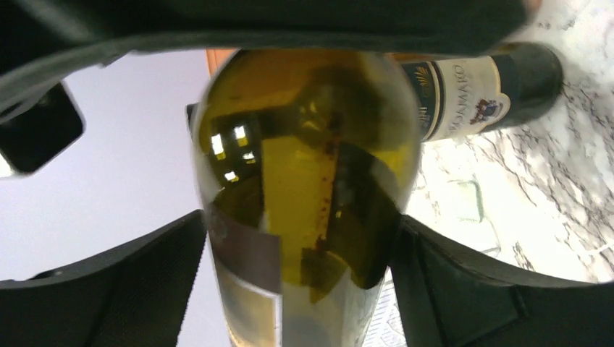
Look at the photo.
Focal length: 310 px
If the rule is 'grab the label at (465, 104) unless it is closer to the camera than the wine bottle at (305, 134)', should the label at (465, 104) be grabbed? Yes
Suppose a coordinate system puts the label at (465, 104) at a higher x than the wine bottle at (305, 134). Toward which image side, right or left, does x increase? Right
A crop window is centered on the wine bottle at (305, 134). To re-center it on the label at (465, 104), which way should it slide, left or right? Right
